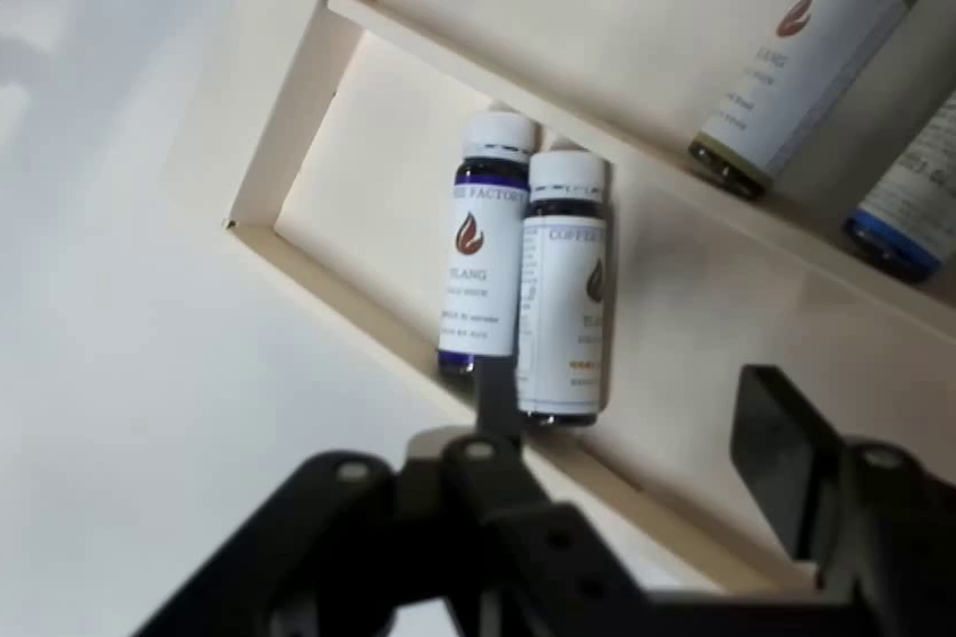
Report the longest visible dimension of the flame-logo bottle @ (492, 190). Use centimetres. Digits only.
8
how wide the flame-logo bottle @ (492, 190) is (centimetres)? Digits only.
2
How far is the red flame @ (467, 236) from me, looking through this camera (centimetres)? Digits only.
26
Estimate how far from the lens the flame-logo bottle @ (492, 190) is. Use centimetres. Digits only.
25
